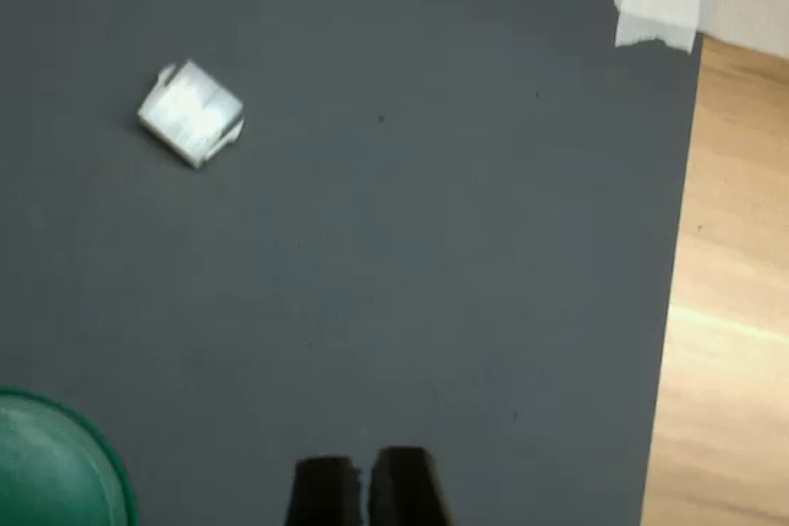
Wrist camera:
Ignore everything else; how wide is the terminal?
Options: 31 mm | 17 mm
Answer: 31 mm
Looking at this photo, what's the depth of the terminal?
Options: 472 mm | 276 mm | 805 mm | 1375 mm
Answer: 276 mm
